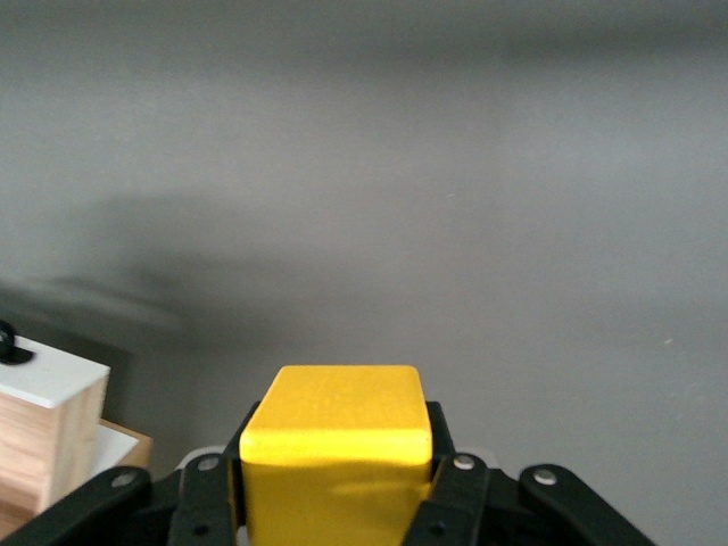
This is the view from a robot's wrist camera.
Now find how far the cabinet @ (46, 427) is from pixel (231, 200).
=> roughly 30.4 cm
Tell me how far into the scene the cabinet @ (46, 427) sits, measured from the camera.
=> 44.1 cm.
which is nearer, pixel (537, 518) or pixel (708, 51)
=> Pixel (537, 518), I think.
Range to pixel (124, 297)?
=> Around 58.0 cm.
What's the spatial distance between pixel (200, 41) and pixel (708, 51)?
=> 52.4 cm or so.
